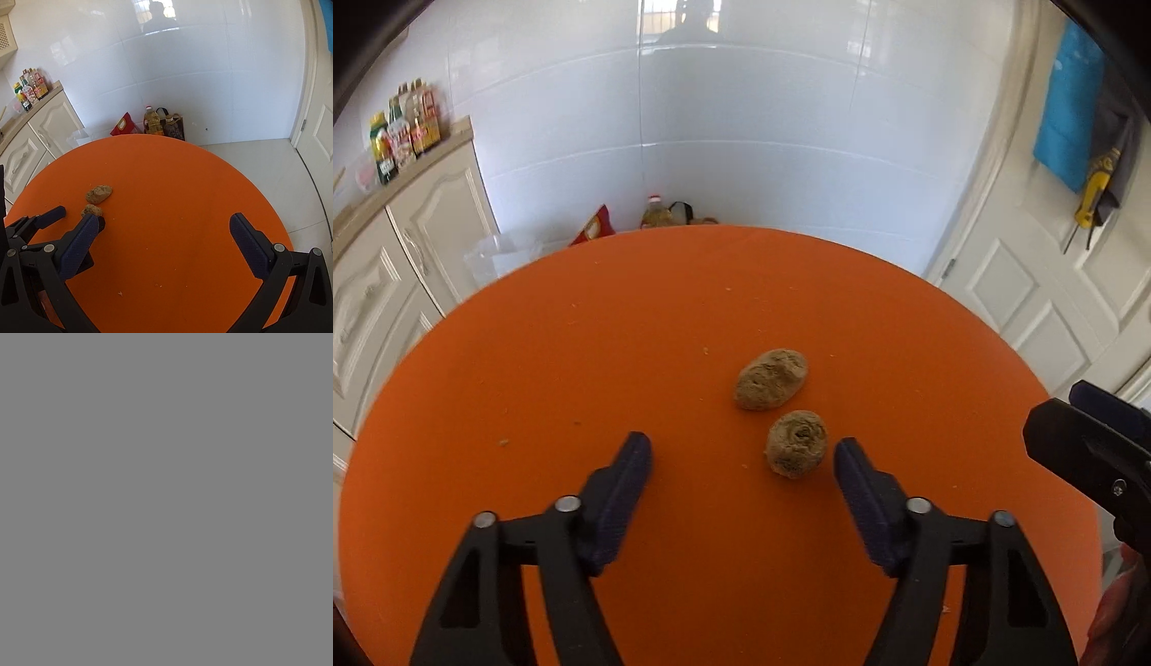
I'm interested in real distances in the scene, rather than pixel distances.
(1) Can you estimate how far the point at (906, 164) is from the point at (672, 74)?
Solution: About 65.9 centimetres.
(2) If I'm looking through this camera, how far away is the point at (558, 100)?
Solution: Roughly 50.6 centimetres from the viewpoint.
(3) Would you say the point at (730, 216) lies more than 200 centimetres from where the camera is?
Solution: No
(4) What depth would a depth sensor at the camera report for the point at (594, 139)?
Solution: 62.0 centimetres, roughly.
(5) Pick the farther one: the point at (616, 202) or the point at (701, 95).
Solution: It would be the point at (616, 202).
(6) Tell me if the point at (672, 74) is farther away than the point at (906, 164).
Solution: No
